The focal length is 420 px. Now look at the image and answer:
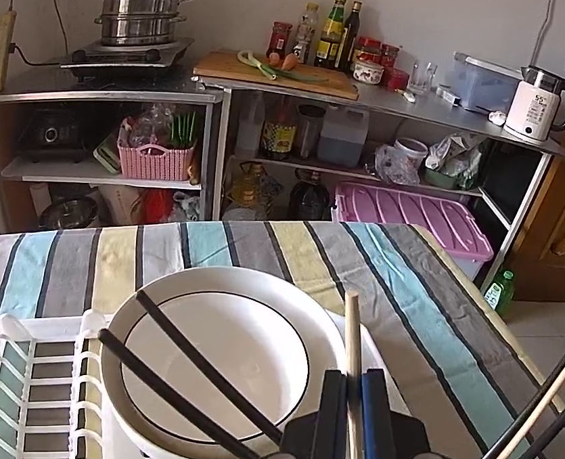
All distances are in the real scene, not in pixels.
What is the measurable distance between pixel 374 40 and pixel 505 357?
4.163 feet

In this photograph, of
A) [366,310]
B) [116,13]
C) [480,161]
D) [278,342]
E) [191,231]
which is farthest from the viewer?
[480,161]

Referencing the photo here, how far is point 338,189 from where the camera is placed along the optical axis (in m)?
1.490

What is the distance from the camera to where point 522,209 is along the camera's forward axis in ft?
4.089

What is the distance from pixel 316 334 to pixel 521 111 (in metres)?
1.174

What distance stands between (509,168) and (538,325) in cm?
68.4

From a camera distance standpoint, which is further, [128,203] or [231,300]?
[128,203]

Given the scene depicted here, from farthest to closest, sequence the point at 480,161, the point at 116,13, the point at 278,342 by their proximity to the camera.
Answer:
the point at 480,161, the point at 116,13, the point at 278,342

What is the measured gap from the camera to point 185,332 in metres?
0.274

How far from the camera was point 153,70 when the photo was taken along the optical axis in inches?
40.19

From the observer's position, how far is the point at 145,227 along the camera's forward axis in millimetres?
477

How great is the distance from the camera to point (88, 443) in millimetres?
241

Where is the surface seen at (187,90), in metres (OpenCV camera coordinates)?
(-0.255, -0.359, 1.019)

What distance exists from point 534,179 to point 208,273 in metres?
1.266

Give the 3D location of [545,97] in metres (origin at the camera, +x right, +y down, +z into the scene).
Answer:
(0.766, -0.424, 1.026)

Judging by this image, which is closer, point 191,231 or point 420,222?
point 191,231

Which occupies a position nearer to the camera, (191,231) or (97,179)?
(191,231)

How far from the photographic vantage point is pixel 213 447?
0.193 metres

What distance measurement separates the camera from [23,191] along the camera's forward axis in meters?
1.244

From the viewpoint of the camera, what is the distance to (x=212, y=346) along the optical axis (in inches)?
10.77

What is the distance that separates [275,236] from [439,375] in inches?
9.70

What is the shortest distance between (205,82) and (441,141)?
2.943 feet

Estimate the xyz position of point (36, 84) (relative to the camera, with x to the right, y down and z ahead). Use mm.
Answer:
(-733, -431, 1009)
